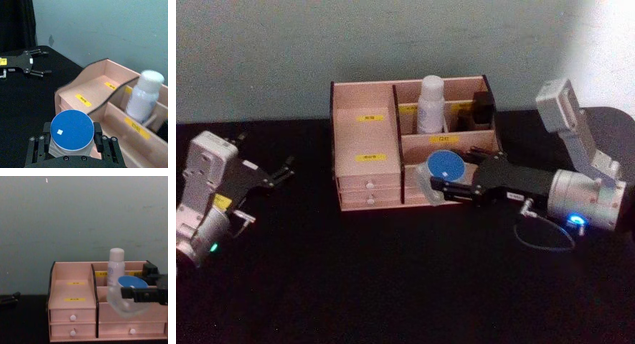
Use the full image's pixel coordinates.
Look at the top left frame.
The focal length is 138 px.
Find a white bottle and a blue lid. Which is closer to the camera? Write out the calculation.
White bottle: at (143, 96), depth: about 23.7 cm
Blue lid: at (71, 130), depth: about 14.6 cm
Depths: 14.6 < 23.7
Closer: blue lid
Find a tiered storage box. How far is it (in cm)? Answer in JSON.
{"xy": [98, 75], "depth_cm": 42.1}
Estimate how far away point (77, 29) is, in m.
0.606
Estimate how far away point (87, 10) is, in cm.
52.4
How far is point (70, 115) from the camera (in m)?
0.157
